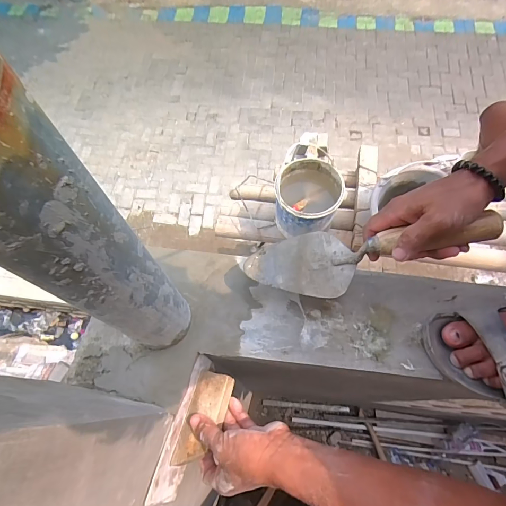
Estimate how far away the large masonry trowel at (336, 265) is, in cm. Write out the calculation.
Edge pixels: (242, 265), (502, 232)
Real size ~ 30.6 cm
Size in the image = sqrt((502 - 242)**2 + (265 - 232)**2) = 262 px
Focal length ~ 340 px
Depth = focal length * real size / size in the image = 340 * 30.6 / 262 = 39.7 cm
